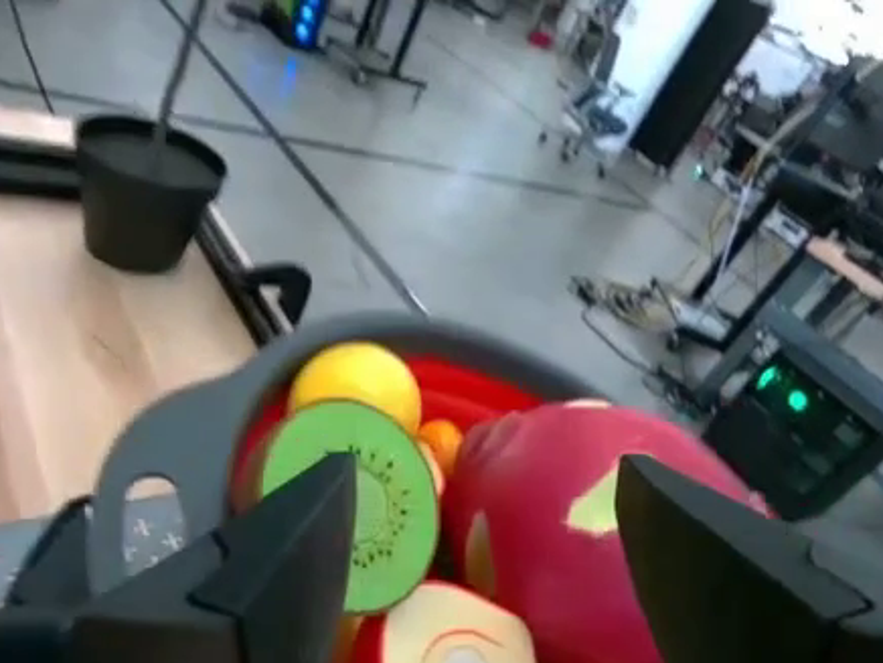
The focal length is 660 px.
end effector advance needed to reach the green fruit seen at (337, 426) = 5 cm
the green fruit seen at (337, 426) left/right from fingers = left 3 cm
